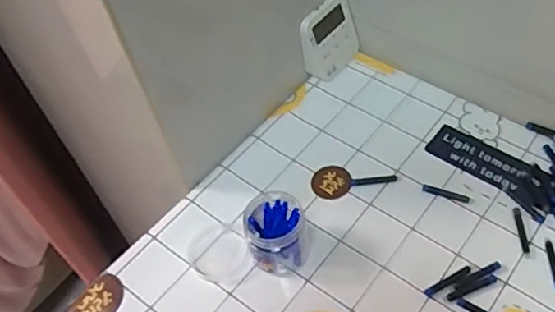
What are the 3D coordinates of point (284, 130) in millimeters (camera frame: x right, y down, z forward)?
(8, -27, 637)

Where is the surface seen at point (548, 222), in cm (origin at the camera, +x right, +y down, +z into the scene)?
(25.4, 6.3, 52.0)

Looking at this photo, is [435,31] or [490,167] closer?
[490,167]

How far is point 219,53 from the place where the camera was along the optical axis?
561 mm

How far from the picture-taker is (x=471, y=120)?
2.007 feet

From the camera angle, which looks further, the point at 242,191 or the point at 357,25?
the point at 357,25

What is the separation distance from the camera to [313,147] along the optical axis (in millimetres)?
617

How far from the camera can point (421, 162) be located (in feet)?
1.919

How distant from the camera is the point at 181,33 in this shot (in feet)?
1.684

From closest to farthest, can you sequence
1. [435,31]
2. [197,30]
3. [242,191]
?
[197,30], [242,191], [435,31]

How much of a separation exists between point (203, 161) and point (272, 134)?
0.276ft

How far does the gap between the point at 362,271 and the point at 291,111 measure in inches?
8.41

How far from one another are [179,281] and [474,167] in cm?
30.6

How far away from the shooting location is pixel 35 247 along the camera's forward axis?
3.611 feet

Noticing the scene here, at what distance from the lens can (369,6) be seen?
65.5 centimetres

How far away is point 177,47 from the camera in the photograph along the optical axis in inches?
20.34

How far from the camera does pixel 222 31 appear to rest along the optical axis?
0.551 metres

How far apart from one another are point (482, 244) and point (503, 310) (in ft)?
0.213

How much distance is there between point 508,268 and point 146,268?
32.5 centimetres

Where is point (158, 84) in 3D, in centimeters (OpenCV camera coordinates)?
(-10.0, -6.1, 51.2)

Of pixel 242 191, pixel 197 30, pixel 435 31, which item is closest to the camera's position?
pixel 197 30

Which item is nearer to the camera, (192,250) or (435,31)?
(192,250)

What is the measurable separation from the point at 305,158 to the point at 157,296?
0.195 meters
